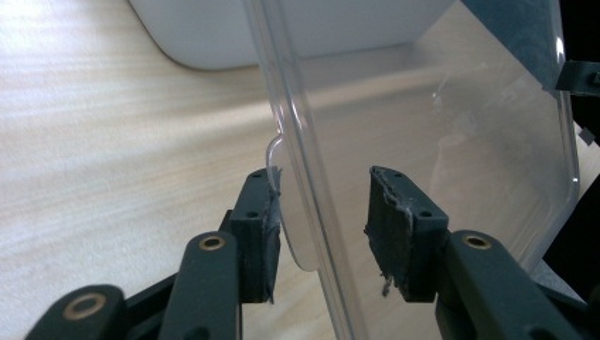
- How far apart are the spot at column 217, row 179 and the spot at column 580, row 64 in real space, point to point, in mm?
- ~299 millimeters
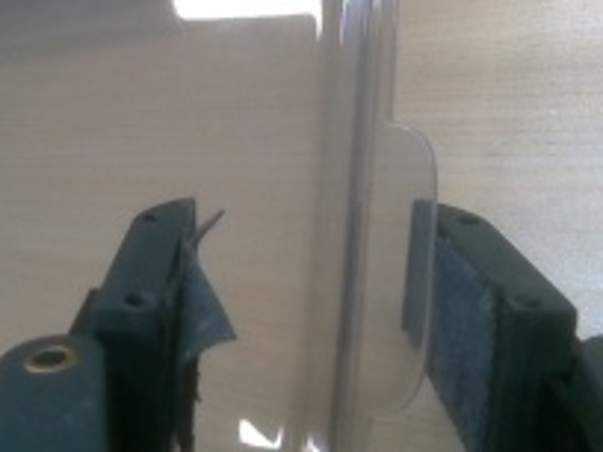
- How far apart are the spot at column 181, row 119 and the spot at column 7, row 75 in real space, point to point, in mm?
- ~90 millimeters
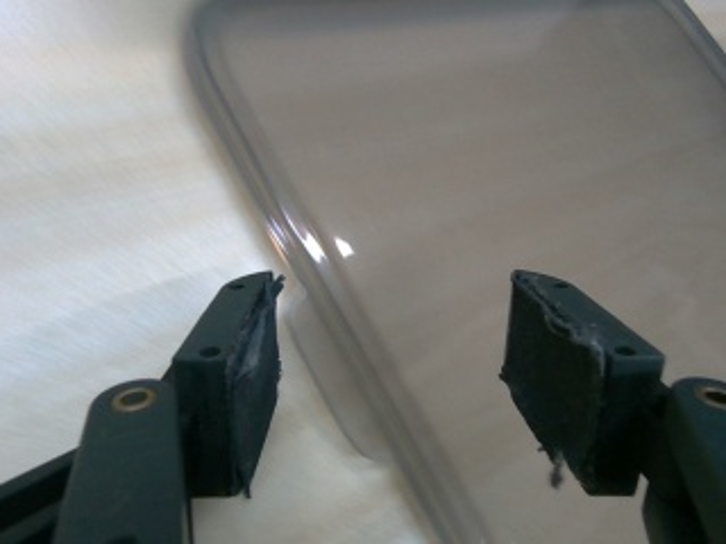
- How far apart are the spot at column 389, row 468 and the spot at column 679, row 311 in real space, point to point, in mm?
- ~142 millimeters
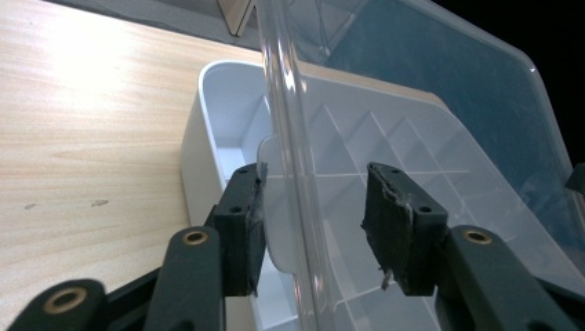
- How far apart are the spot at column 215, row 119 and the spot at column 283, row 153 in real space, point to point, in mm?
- ~154 millimeters
